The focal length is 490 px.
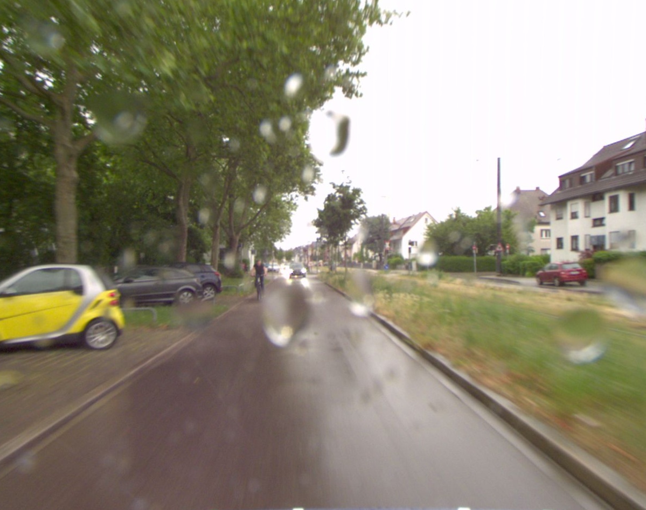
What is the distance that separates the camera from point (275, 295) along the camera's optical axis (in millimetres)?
23998

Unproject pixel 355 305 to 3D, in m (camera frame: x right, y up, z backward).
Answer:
(1.06, -1.82, -17.46)

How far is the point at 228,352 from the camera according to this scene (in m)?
8.95

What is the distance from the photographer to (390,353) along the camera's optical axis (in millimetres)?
8821

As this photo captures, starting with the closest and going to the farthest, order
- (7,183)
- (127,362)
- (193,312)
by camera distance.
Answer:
(127,362) → (193,312) → (7,183)

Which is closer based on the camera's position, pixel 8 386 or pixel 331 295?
pixel 8 386

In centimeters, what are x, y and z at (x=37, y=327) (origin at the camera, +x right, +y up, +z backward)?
(-503, -128, -830)

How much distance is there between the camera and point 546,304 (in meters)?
19.2

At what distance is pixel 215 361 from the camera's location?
830 cm

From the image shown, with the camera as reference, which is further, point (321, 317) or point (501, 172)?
point (501, 172)

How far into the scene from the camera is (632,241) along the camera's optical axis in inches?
1456

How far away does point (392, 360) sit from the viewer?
8303 millimetres

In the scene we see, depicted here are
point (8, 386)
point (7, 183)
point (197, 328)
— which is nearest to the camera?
point (8, 386)

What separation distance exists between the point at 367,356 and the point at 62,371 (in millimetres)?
4973

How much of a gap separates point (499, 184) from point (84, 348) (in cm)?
4544

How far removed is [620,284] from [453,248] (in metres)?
35.3

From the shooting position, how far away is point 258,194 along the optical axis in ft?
141

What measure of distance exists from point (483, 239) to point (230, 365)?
5964cm

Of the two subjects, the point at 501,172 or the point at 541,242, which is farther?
the point at 541,242

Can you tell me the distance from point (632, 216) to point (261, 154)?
32.7m

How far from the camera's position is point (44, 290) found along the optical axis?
797cm

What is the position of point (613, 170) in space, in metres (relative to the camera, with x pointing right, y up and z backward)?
(23.68, 6.87, -41.92)

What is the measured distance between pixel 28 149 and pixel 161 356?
11150mm
